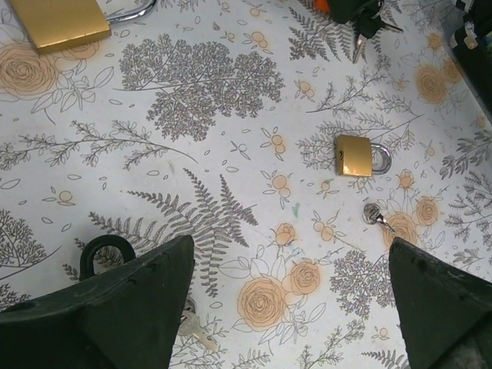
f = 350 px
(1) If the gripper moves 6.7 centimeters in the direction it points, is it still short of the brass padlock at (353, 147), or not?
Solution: Yep.
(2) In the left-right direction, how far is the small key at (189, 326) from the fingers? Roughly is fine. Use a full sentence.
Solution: Compared with the fingertips, the small key at (189, 326) sits off to the side by 7 centimeters left.
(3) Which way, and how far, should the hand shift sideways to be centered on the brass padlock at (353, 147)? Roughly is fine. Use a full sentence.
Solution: The left/right gap between the gripper fingers and the brass padlock at (353, 147) measures 6 centimeters right.
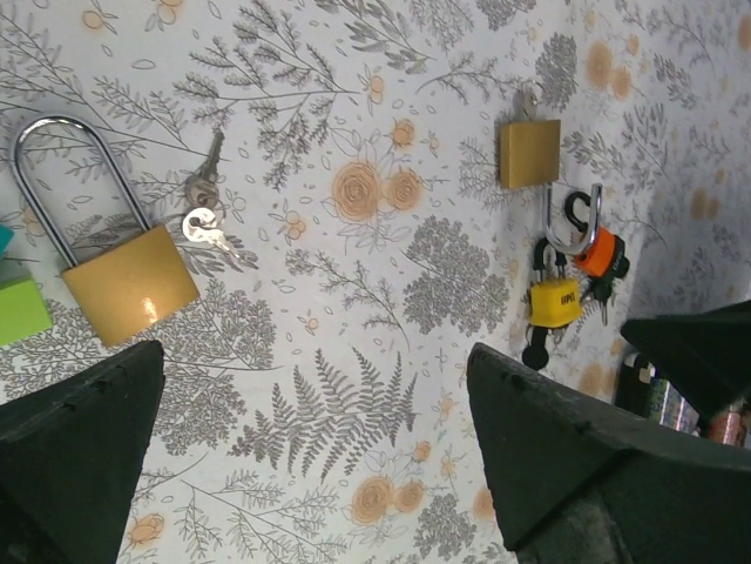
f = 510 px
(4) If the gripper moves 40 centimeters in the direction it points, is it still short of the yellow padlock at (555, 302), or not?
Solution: Nope.
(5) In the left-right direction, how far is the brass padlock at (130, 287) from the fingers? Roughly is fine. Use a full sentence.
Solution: Compared with the fingertips, the brass padlock at (130, 287) sits off to the side by 9 centimeters left.
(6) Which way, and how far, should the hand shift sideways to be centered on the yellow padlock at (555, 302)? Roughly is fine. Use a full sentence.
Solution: The left/right gap between the gripper fingers and the yellow padlock at (555, 302) measures 21 centimeters right.
